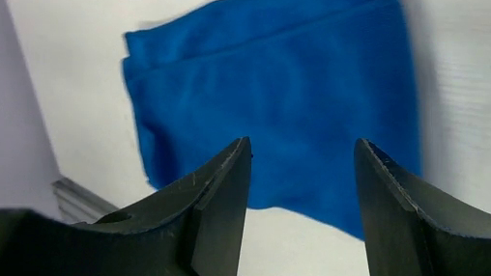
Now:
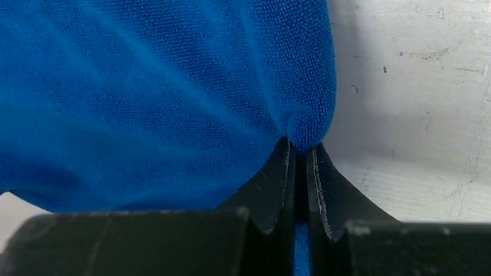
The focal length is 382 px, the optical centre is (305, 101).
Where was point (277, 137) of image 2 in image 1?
moved
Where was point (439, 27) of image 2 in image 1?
out of view
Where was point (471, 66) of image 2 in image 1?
out of view
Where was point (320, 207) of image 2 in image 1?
on the gripper
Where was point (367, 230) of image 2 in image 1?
on the gripper
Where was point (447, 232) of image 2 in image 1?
on the gripper
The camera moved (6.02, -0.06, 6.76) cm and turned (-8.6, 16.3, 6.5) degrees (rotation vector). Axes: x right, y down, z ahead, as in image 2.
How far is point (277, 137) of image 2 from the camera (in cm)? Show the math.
In image 1: it moved, so can't triangulate
Depth by eye ≈ 15.4 cm
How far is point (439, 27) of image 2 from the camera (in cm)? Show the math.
In image 1: out of view, so can't triangulate
Depth by eye ≈ 12.0 cm
